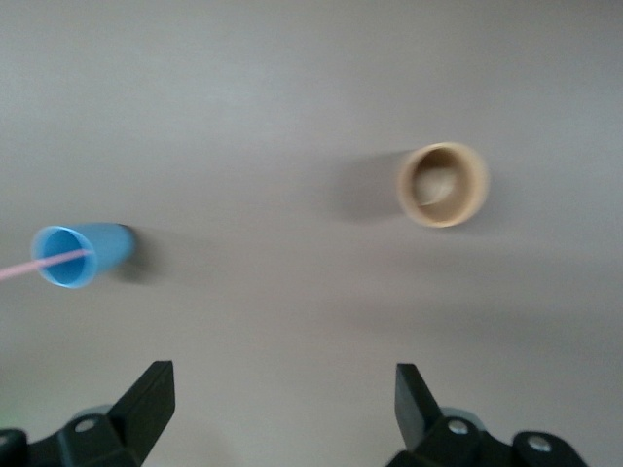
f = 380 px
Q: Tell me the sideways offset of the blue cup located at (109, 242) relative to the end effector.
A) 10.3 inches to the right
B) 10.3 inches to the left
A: B)
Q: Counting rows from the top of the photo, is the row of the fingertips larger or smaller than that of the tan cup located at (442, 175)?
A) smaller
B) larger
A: B)
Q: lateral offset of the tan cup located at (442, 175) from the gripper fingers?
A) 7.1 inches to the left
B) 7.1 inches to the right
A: B)
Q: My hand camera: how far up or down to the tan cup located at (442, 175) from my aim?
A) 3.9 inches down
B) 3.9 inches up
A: B)
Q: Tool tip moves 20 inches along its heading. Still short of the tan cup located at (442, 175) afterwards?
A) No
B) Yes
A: A)
